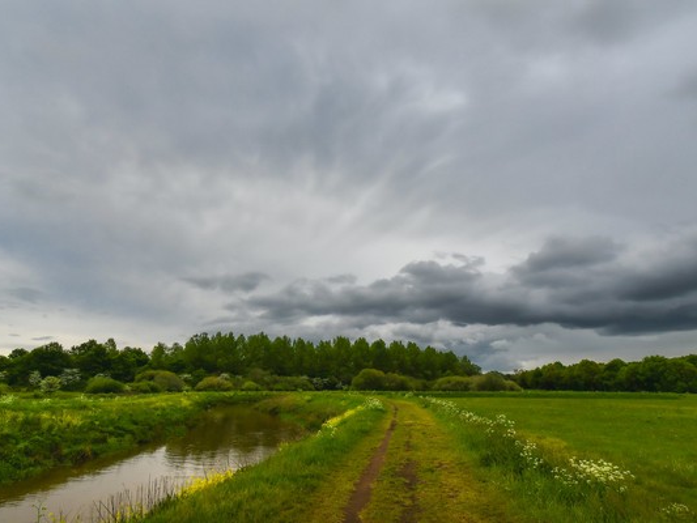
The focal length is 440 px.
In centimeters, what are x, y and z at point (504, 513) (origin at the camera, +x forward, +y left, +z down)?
(1127, -405, 658)

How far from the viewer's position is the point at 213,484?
14.2 metres

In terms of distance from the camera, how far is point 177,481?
2150 cm

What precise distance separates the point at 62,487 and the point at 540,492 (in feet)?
68.8

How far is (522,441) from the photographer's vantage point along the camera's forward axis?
19.6 metres

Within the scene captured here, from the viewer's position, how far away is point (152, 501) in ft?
50.3

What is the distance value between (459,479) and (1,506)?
17.8 metres

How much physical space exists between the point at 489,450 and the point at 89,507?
52.3 feet

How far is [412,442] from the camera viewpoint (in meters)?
23.3

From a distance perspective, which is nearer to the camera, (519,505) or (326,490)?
(519,505)

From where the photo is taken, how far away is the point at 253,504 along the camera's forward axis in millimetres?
11417

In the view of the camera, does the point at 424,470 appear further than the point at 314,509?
Yes

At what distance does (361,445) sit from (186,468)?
10.6 meters

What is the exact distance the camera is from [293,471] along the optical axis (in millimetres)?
15162

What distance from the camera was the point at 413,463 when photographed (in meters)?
17.8

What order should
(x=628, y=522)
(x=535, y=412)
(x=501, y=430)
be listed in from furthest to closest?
(x=535, y=412) > (x=501, y=430) > (x=628, y=522)

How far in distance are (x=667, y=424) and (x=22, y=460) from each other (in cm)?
4450

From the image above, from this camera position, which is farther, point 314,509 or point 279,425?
point 279,425

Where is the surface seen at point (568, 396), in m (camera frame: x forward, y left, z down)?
(75.96, -38.60, 24.07)

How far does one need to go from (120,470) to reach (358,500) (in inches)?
734

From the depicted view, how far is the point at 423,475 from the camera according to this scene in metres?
15.7

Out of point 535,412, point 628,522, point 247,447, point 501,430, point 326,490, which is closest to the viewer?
point 628,522

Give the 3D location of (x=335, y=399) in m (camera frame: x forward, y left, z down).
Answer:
(62.55, 1.76, 19.88)
